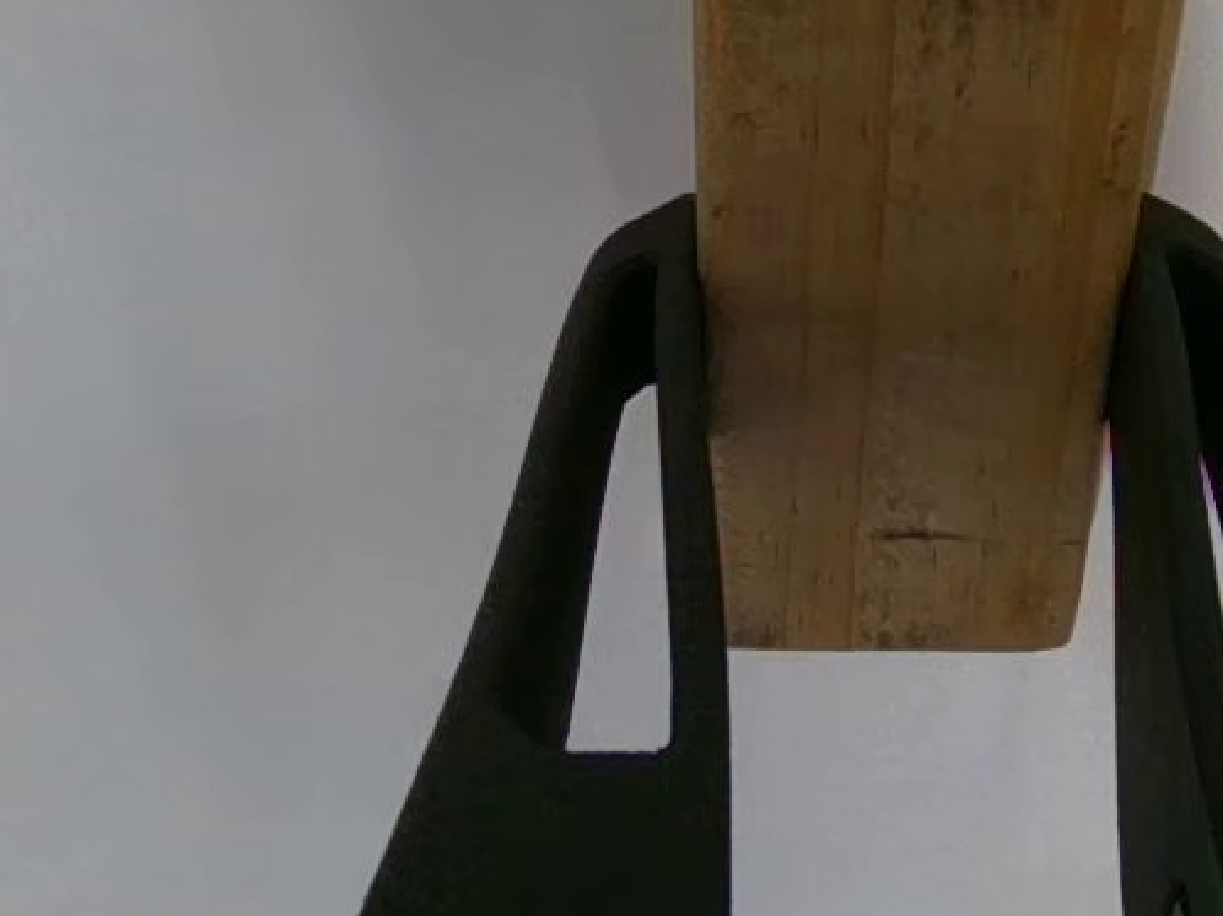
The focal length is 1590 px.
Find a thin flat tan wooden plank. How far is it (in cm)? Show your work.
Position in the image: (914, 234)
Opposite edges: (698, 225), (1135, 225)
Apparent span = 1135 - 698 = 437 px
Real span: about 3.5 cm
Distance from the camera = focal length * real span / apparent span = 1590 * 3.5 / 437 = 12.7 cm
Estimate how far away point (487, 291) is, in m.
0.20
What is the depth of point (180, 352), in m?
0.20
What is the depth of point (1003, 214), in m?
0.13
